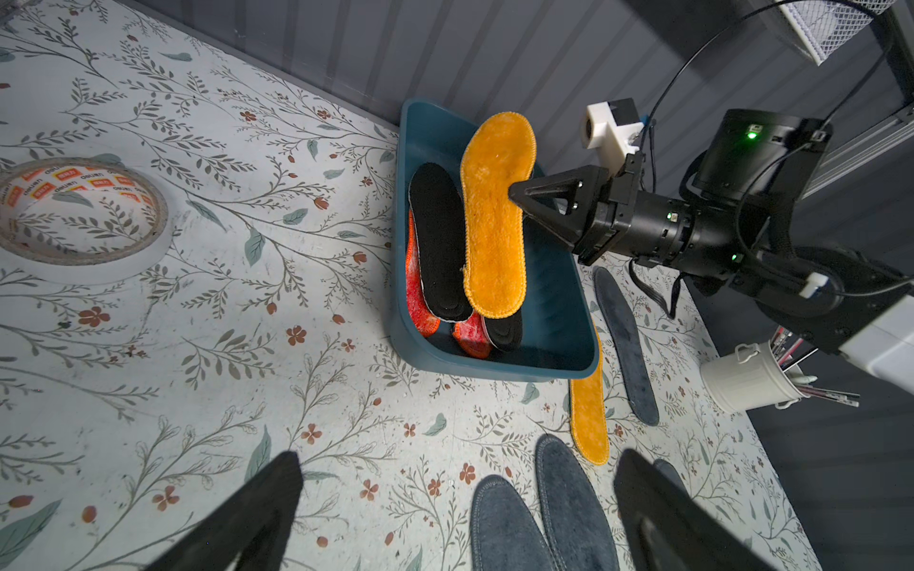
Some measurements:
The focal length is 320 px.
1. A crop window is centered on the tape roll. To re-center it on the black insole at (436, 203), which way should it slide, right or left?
right
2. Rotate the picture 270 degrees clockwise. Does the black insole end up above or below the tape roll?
above
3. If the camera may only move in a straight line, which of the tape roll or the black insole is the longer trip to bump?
the black insole
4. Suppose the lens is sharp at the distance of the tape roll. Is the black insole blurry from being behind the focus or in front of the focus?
behind the focus
